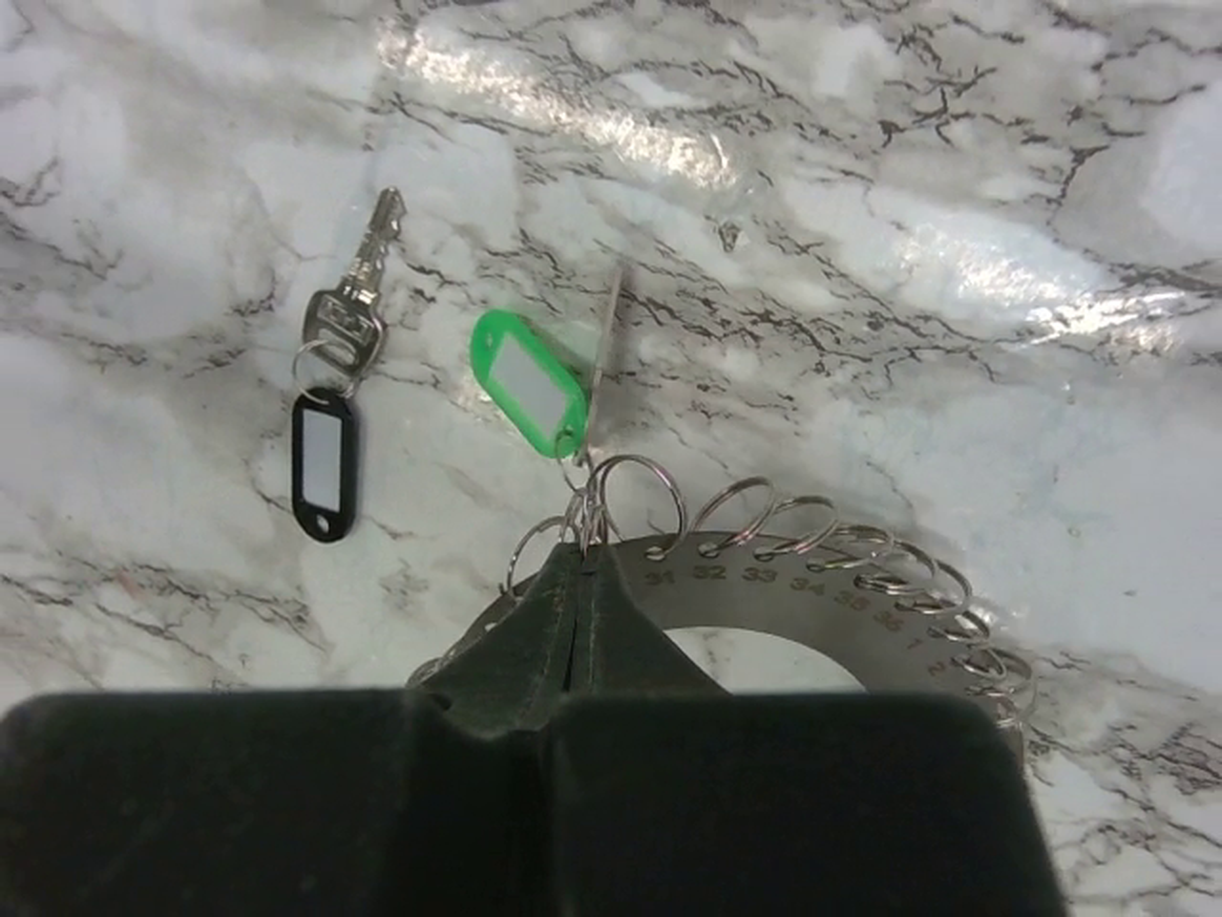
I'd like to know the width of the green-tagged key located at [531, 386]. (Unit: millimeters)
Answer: Approximately 20 millimeters.
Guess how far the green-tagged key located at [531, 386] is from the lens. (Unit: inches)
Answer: 7.7 inches, roughly.
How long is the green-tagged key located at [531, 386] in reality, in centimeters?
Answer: 4.2 centimeters or so.
